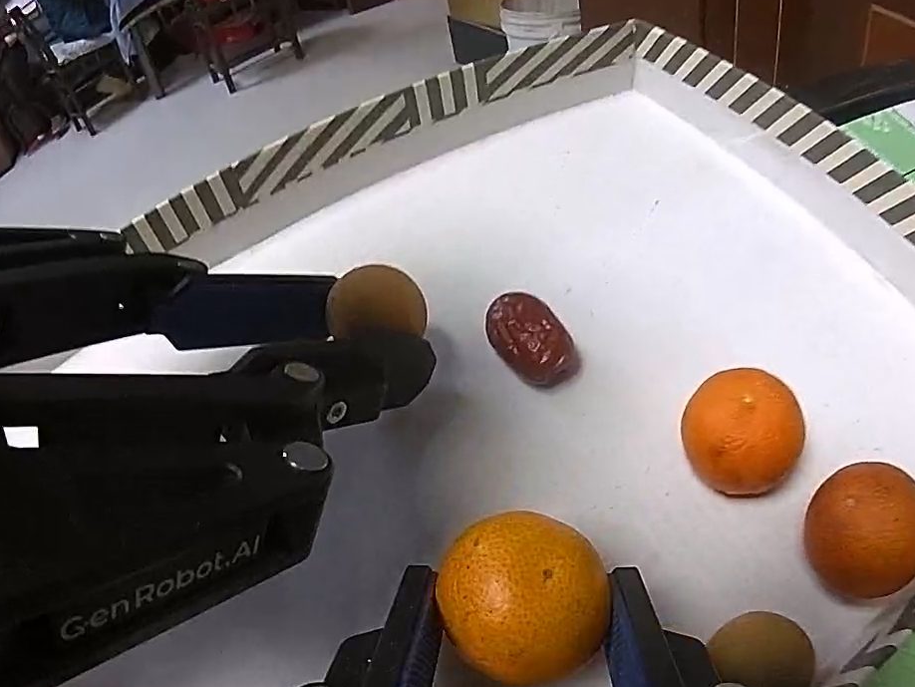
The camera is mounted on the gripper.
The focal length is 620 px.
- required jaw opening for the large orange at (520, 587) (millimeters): 31
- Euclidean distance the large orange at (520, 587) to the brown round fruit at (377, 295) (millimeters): 83
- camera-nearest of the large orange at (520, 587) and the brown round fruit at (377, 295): large orange
